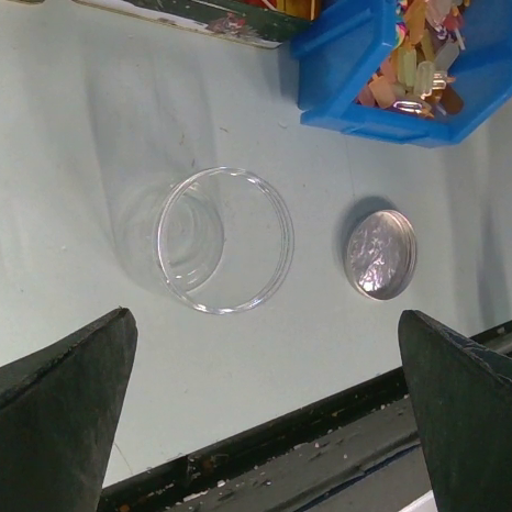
side offset from the jaws to the round silver lid (cm; positive means right):
11.0
depth reading for the round silver lid (cm):
45.4
the blue bin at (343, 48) ahead of fingertips along the gripper's pointing direction (cm):
25.0
the blue bin lateral offset from jaws (cm; positive means right):
5.5
